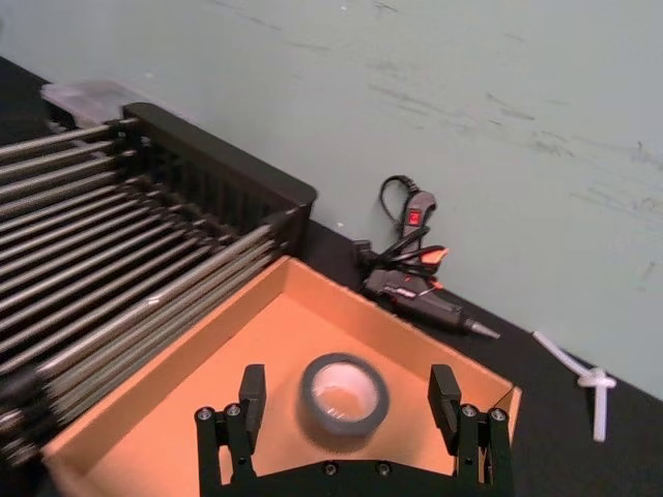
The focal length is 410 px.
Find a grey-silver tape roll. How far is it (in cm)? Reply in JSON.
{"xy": [344, 396], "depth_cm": 29.0}
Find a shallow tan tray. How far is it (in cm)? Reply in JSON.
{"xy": [130, 445], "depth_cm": 23.4}
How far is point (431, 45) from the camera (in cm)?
31.4
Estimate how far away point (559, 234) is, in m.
0.328
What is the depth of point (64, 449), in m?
0.195
